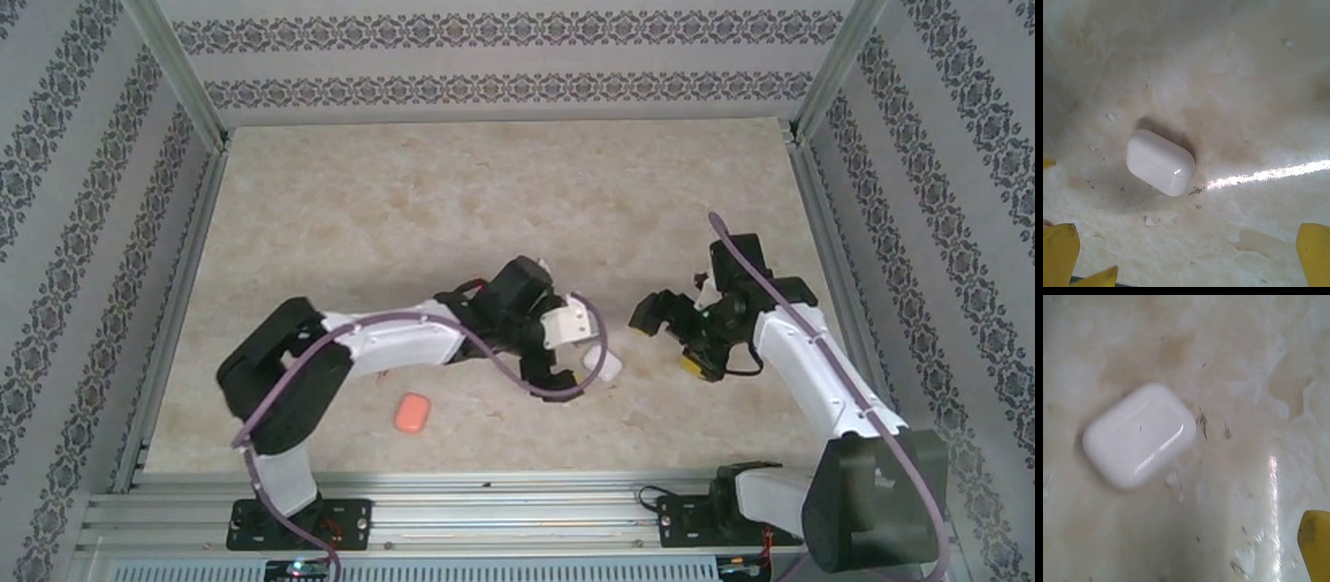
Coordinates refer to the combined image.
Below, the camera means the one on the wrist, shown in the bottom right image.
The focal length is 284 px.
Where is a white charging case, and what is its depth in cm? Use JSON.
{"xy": [1138, 435], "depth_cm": 14.8}
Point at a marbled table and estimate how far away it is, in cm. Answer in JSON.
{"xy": [1305, 324], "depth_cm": 20.1}
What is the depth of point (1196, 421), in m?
0.173
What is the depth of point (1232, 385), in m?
0.182
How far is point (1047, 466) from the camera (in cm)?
16.2
